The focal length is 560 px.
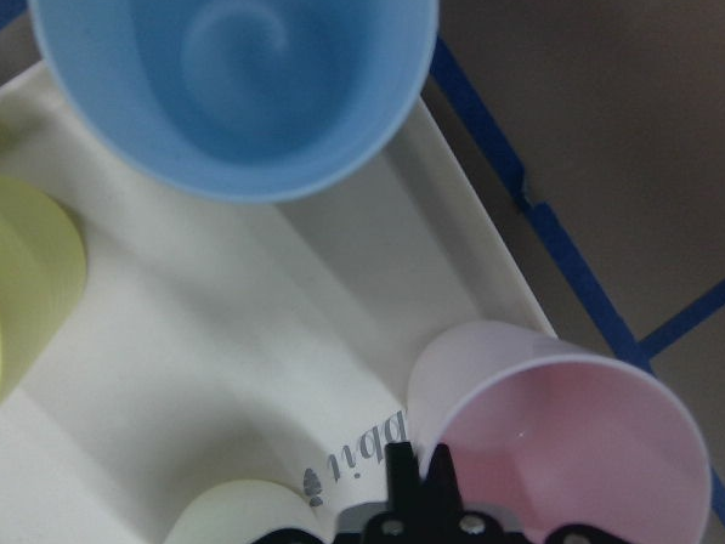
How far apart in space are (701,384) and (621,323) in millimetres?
48

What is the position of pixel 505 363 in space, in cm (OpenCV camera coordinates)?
(3.8, 2.4, 14.9)

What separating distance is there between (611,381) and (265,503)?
123 mm

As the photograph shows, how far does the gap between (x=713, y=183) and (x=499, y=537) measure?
6.92 inches

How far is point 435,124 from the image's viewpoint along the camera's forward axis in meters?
0.19

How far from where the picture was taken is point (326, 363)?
0.695 feet

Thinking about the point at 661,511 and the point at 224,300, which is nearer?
the point at 661,511

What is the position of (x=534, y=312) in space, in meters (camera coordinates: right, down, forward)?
(0.065, 0.015, 0.212)

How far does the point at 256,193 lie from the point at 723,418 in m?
0.23

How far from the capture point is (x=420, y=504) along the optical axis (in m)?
0.12

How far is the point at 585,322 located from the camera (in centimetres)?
22.3

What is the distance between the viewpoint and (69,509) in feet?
0.70

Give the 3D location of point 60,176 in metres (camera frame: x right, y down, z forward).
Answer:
(-0.100, -0.031, 0.188)

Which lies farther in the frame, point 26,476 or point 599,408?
point 26,476

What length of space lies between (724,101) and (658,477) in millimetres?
143

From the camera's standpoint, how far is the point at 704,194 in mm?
217

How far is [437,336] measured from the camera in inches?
8.40

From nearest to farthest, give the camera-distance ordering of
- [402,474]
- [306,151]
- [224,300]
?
[402,474]
[306,151]
[224,300]

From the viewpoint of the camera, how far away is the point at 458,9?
192 mm

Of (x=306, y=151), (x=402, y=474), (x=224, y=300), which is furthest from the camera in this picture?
(x=224, y=300)

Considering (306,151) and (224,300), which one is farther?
(224,300)

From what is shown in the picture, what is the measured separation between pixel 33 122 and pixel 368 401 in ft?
0.49

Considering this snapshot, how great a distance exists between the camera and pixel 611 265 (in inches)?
8.61
